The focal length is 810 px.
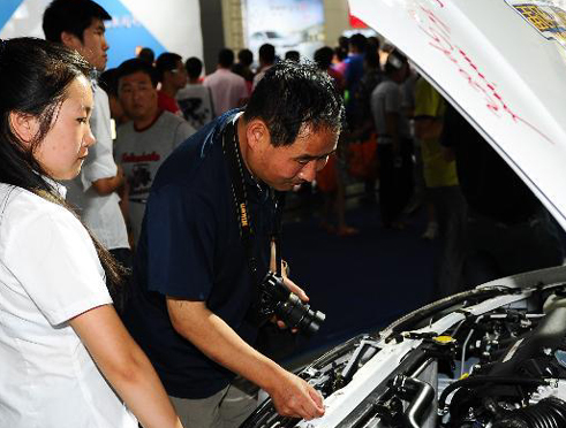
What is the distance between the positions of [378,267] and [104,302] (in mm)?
5511

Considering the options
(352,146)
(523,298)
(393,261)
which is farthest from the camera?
(352,146)

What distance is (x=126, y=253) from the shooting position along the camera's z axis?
3.82 meters

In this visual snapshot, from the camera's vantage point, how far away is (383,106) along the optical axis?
26.5 feet

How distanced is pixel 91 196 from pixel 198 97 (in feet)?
14.7

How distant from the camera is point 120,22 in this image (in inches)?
619

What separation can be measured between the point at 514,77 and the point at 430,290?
15.4ft

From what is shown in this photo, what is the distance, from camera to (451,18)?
1.68 metres

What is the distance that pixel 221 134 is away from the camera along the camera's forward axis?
2.23 meters

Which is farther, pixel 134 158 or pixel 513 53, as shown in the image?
pixel 134 158

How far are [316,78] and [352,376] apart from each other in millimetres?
865

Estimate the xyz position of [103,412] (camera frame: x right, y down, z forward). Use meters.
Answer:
(-0.38, 0.43, 1.73)

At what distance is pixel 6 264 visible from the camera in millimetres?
1613

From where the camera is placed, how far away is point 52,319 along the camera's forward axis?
5.24ft

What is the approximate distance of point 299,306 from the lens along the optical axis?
2.37 m

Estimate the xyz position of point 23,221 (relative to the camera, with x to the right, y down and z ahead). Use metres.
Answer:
(-0.51, 0.02, 1.61)

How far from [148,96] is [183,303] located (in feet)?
8.84

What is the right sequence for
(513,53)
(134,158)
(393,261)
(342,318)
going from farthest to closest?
1. (393,261)
2. (342,318)
3. (134,158)
4. (513,53)

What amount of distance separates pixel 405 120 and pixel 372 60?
105 centimetres

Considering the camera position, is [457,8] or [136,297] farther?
[136,297]

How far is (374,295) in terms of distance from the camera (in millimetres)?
6177

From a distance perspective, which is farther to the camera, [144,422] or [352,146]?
[352,146]

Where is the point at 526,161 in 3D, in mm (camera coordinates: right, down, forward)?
(458, -99, 1502)
